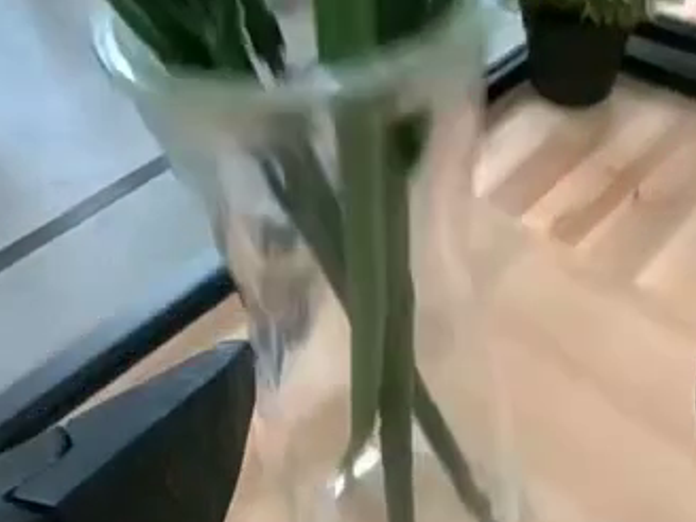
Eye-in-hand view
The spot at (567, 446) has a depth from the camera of 18.1 cm.
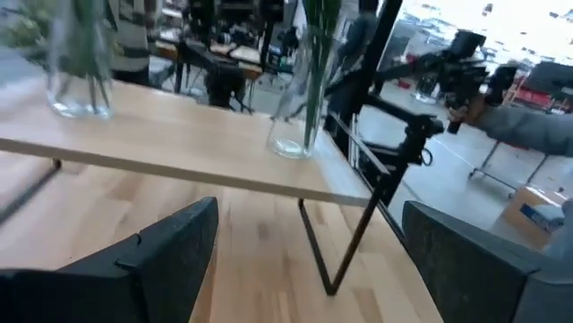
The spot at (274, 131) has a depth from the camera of 35.4 cm.
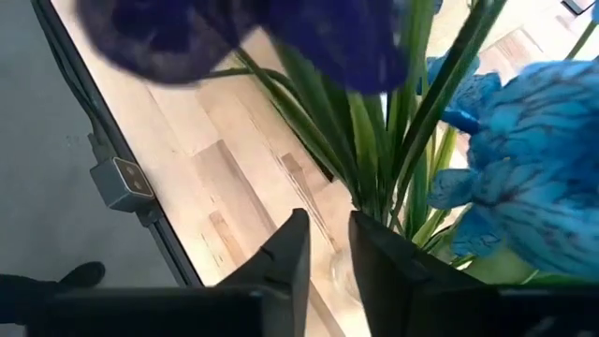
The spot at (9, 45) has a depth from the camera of 131.3 cm.
